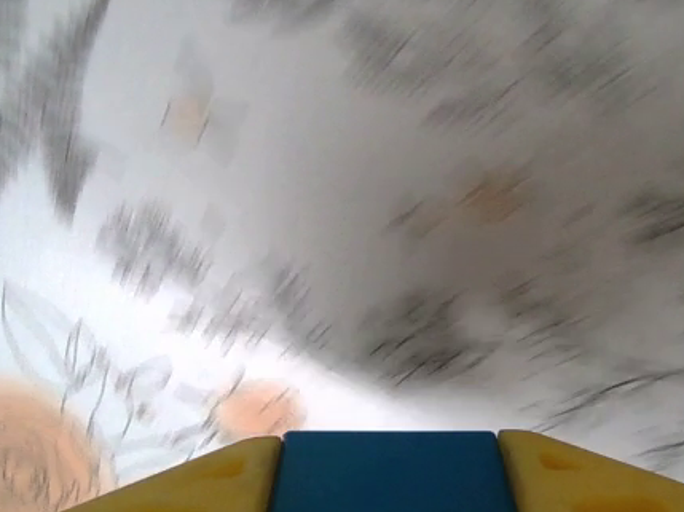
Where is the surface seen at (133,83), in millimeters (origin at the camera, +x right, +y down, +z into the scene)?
(-42, -35, 126)

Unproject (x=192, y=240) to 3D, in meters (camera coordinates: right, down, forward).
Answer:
(-0.031, -0.003, 0.132)

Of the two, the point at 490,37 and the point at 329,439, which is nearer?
the point at 329,439

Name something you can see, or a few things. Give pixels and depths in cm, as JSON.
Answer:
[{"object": "blue lego", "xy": [393, 506], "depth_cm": 7.5}]

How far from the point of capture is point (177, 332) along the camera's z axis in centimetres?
13.7

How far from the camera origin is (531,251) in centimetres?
12.6

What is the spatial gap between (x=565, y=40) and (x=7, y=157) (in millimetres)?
116

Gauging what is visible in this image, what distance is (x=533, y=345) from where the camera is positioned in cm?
13.1

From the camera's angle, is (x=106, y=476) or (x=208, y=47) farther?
(x=106, y=476)

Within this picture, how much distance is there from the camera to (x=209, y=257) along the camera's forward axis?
133 mm

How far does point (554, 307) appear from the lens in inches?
5.05

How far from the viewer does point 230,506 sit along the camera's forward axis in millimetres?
72

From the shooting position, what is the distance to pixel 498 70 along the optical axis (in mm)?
119

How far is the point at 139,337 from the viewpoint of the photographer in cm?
13.9

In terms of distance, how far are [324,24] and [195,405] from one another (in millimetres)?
86

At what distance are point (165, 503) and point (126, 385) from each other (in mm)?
73

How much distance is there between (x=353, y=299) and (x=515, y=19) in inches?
2.55
